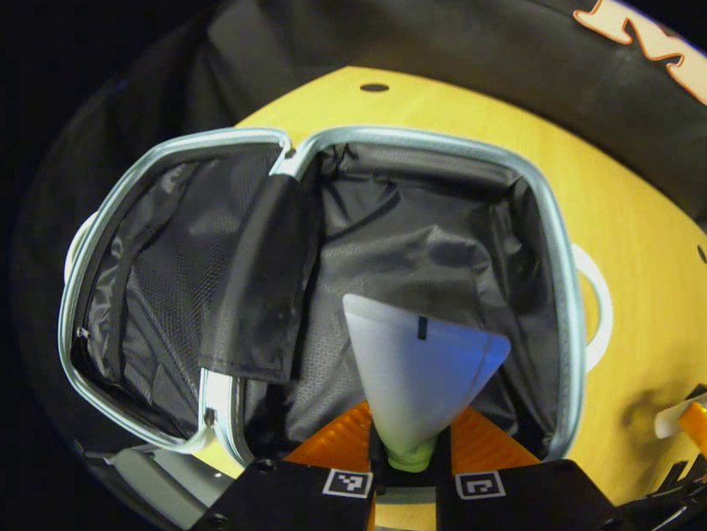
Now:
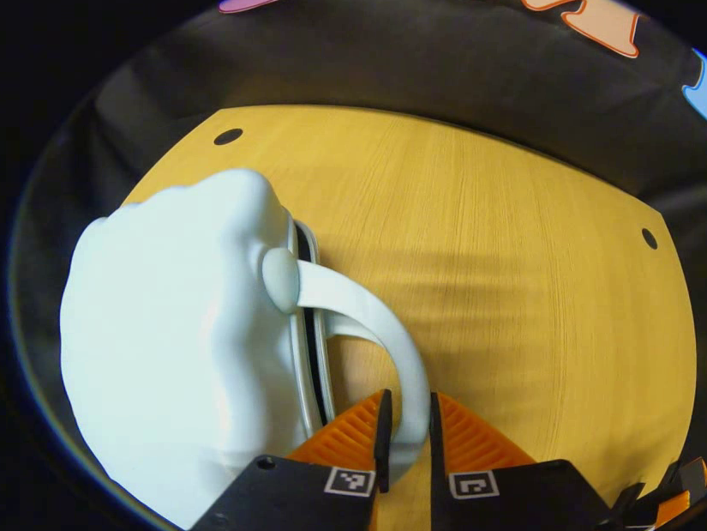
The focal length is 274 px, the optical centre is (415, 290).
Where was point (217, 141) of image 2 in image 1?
[362, 88]
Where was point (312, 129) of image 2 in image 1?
[457, 104]
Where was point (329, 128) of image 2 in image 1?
[472, 107]
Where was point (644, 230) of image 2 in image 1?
[698, 246]
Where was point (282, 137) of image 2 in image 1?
[430, 103]
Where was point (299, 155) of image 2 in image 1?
[454, 121]
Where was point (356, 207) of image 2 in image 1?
hidden
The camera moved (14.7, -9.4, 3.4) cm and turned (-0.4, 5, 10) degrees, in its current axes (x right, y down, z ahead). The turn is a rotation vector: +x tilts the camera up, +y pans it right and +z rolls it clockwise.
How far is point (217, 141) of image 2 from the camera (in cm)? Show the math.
Match in image 1: (362, 88)
Lens distortion: too large to triangulate
Depth by eye: about 33.0 cm
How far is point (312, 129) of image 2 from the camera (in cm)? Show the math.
Match in image 1: (457, 104)
Lens distortion: too large to triangulate
Depth by eye: about 36.4 cm
